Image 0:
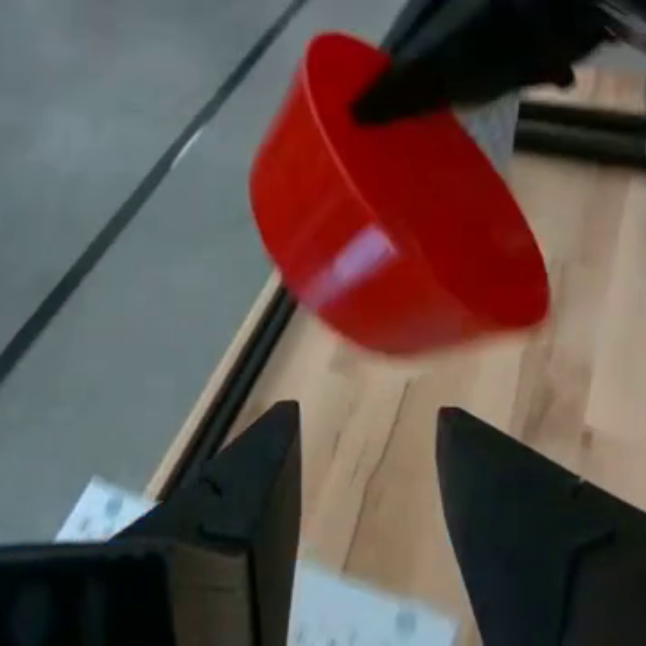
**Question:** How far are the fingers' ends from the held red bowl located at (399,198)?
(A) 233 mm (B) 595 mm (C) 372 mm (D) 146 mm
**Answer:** D

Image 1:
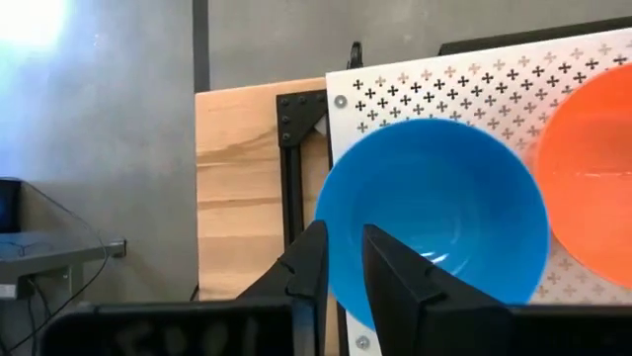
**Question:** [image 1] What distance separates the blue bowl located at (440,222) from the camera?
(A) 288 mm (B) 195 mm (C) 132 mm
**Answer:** B

